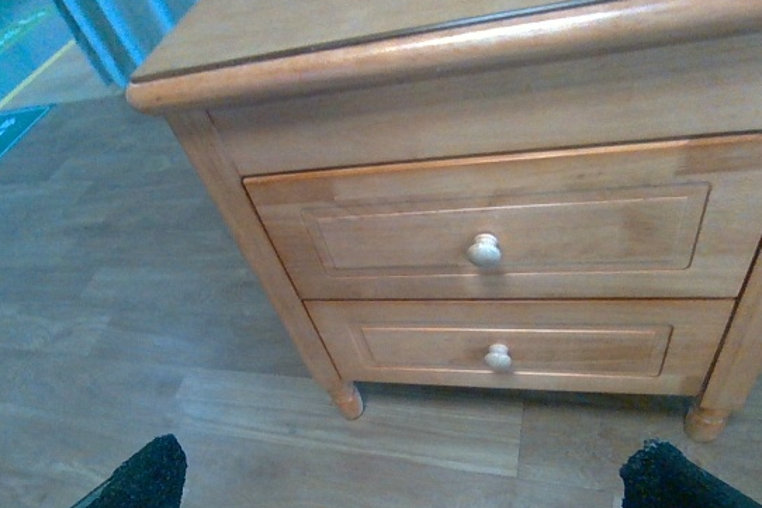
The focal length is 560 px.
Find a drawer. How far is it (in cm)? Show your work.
Position in the image: (620, 345)
Edges: (326, 347), (717, 347)
Apparent size = 717 - 326 = 391 px
Actual size ~ 37.2 cm
Distance = focal length * actual size / apparent size = 560 * 37.2 / 391 = 53.3 cm
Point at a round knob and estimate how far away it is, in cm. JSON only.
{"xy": [482, 254], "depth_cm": 42.7}
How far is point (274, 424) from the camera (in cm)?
79.8
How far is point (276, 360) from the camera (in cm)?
87.3
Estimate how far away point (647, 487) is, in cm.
9.6
